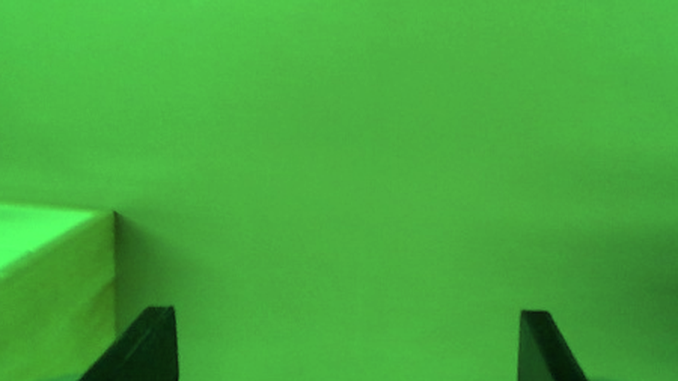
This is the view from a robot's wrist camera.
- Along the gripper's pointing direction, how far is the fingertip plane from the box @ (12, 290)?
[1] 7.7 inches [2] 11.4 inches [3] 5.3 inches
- 2
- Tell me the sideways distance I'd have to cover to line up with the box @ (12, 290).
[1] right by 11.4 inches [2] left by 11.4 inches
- 2
